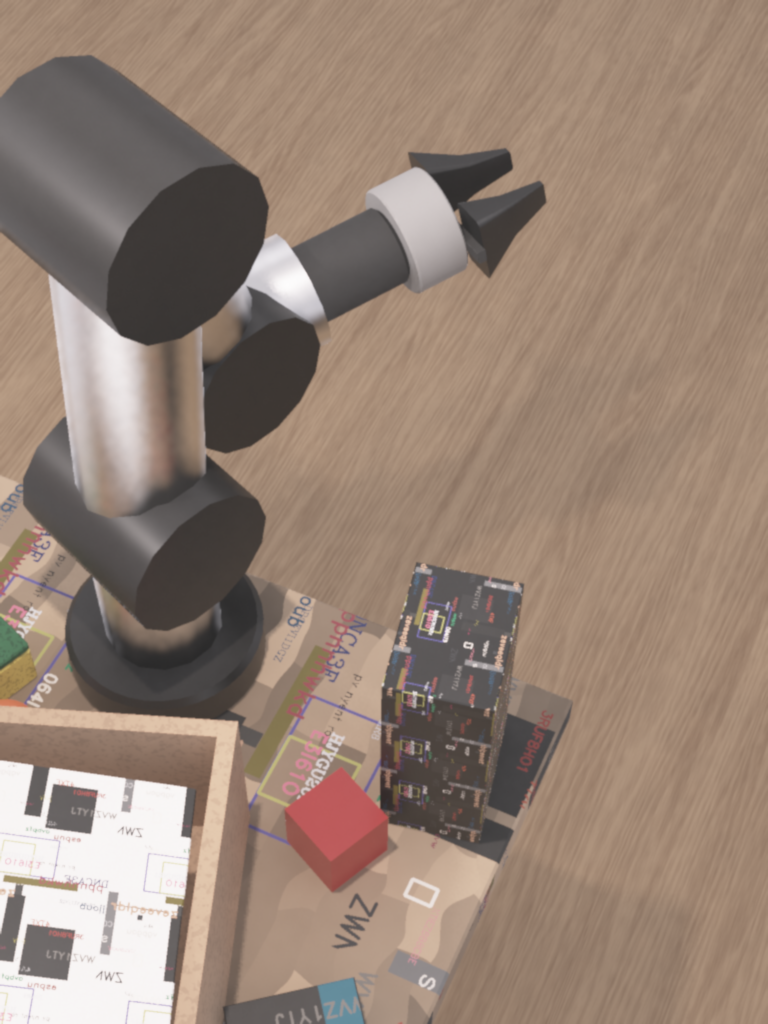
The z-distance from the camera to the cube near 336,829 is 98.6cm.
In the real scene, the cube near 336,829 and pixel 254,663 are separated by 14.2cm, point to point.
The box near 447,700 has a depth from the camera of 90.1cm.
